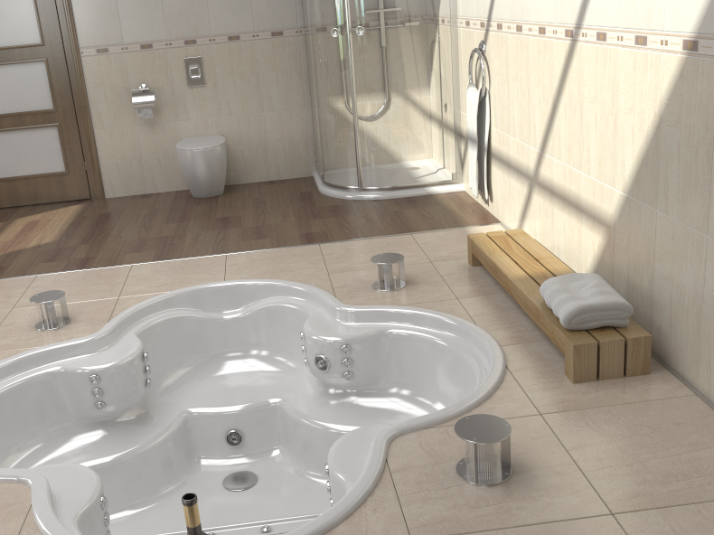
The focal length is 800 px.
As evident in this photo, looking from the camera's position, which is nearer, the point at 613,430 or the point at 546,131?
the point at 613,430

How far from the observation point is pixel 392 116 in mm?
4973

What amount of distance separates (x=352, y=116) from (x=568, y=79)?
1.96 metres

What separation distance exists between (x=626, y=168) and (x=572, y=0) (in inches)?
29.7

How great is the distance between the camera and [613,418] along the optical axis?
7.97ft

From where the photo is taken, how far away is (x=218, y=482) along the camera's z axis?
337 cm

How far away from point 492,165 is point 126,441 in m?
2.45

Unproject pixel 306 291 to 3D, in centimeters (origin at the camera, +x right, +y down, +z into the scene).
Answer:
(-23, 11, 361)

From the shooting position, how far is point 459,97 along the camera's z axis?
5.00 meters

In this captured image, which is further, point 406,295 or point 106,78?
point 106,78

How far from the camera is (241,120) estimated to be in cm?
571

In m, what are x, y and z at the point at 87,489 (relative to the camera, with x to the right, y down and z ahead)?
(-0.79, 0.65, 2.33)

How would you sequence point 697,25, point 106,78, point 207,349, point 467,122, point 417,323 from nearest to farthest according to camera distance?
point 697,25, point 417,323, point 207,349, point 467,122, point 106,78

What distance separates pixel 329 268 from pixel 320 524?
2006 millimetres

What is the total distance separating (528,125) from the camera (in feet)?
12.5

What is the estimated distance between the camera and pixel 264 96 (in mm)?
5680

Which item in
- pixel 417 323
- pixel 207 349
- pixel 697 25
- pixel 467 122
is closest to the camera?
pixel 697 25

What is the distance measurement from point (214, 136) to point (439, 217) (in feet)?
6.16

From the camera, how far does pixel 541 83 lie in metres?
3.58

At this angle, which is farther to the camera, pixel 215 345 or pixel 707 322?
pixel 215 345

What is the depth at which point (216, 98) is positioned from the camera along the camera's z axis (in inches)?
222

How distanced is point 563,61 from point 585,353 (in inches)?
51.9

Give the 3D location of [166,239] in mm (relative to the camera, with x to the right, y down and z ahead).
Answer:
(-1109, -166, 4620)
